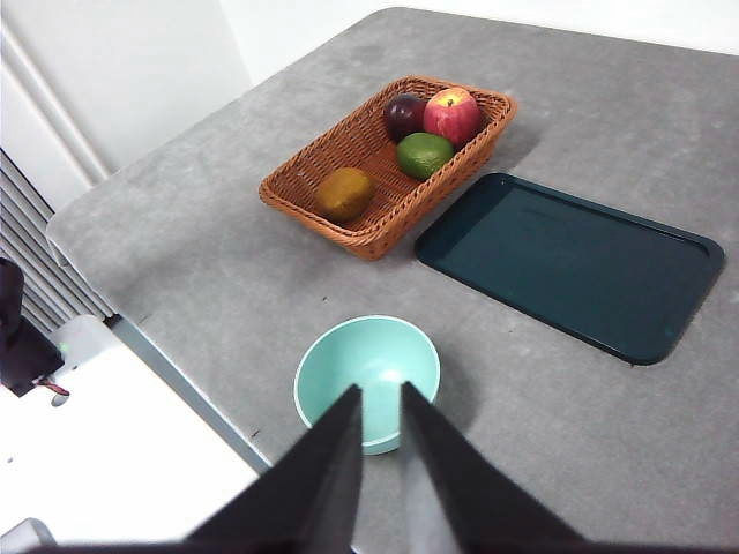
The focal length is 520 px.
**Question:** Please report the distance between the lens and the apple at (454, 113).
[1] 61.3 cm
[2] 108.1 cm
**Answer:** 1

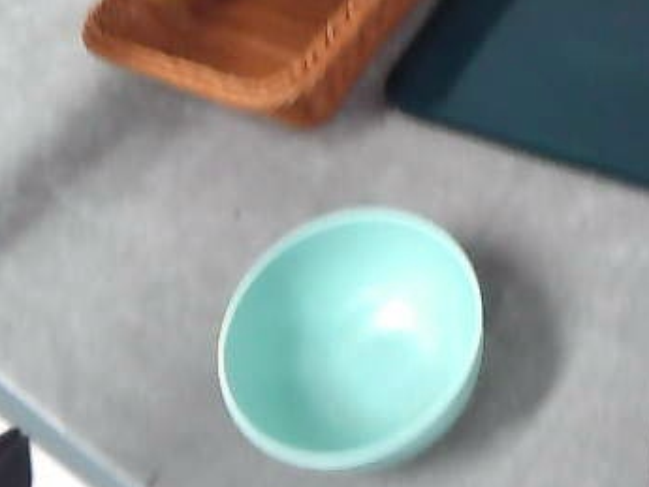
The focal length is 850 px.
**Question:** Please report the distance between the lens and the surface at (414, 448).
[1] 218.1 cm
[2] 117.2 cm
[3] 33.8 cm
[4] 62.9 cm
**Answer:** 3

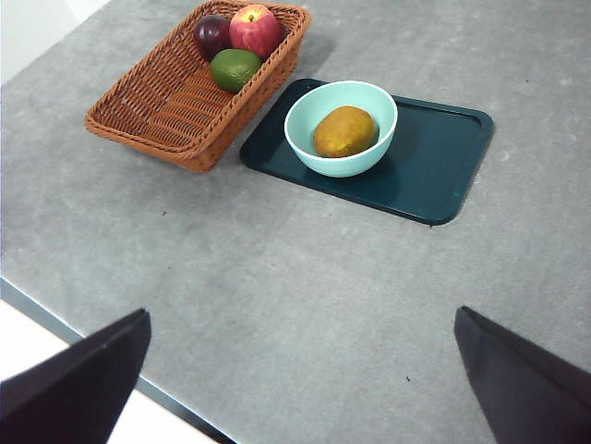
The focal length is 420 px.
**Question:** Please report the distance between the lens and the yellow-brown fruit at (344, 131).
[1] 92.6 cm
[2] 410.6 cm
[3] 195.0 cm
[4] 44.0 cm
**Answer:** 4

